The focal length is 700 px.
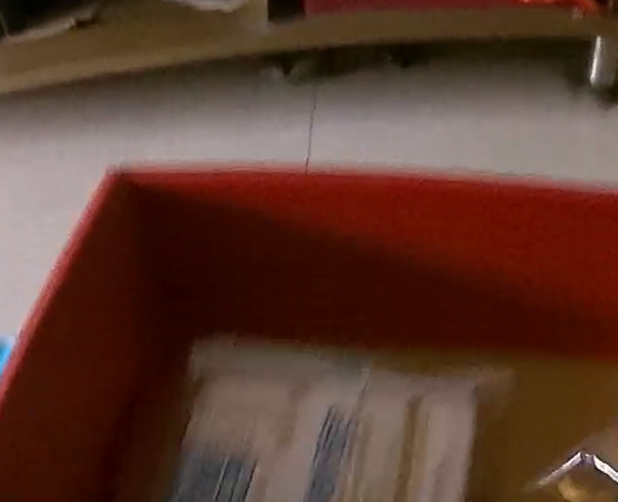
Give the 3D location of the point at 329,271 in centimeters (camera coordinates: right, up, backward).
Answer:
(0.7, -0.6, -22.5)

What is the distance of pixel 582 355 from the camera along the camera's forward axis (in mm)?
232

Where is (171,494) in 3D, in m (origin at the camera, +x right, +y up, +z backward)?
(-0.038, -0.065, -0.181)

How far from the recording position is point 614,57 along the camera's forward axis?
789 mm

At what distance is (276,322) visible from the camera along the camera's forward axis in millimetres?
239

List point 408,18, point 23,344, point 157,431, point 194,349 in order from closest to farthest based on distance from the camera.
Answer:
point 23,344 < point 157,431 < point 194,349 < point 408,18

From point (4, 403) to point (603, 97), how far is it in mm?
843

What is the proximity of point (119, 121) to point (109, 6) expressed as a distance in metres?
0.155

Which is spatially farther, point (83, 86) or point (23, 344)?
point (83, 86)

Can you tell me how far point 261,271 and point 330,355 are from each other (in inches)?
1.50

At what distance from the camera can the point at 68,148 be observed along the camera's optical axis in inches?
32.43

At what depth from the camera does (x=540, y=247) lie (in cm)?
21.1

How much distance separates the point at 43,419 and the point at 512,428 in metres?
0.140

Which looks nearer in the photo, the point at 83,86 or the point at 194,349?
the point at 194,349

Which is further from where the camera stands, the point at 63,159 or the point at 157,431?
the point at 63,159

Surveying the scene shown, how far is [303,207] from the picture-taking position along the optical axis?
0.214 metres

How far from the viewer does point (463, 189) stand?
0.671 ft

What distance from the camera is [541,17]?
719mm

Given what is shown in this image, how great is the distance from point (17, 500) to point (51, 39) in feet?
2.493

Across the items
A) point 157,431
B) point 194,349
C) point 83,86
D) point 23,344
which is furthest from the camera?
point 83,86

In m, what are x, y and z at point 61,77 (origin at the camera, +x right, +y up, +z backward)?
(-0.276, 0.205, -0.754)

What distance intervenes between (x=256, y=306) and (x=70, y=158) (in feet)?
2.105

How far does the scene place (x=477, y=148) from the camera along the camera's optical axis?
76.5 cm
